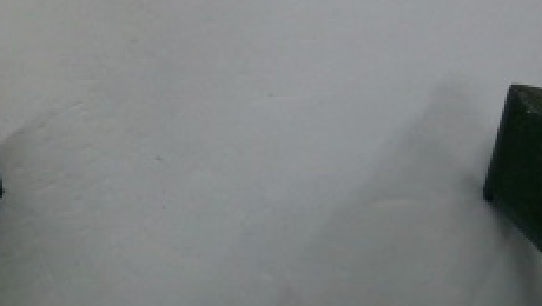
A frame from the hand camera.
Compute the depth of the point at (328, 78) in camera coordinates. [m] 0.108 metres.
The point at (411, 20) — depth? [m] 0.117 metres.
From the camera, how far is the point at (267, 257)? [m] 0.094 metres.
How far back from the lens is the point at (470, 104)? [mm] 111 millimetres.
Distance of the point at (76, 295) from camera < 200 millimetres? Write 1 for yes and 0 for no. 1
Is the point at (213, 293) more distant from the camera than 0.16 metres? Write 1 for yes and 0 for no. 0
